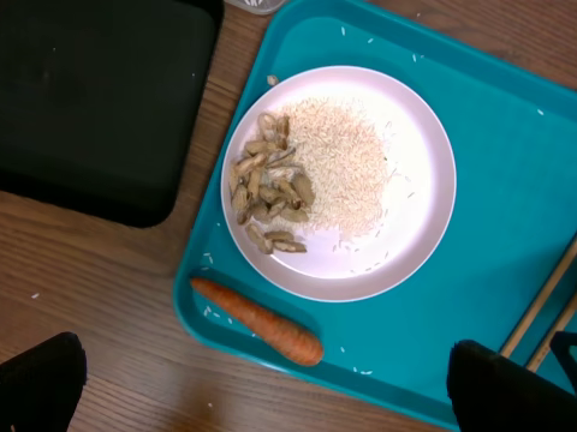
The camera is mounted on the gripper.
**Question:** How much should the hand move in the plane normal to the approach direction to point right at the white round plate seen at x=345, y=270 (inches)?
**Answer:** right 2.6 and down 4.6

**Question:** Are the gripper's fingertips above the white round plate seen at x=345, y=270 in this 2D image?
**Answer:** no

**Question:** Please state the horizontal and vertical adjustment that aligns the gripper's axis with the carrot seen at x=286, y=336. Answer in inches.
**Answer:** right 0.6 and down 6.2

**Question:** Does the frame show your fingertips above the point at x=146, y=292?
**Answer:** no

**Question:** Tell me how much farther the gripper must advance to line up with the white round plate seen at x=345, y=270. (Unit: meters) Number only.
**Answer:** 0.210

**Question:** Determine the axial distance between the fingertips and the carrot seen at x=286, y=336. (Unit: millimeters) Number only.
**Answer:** 173

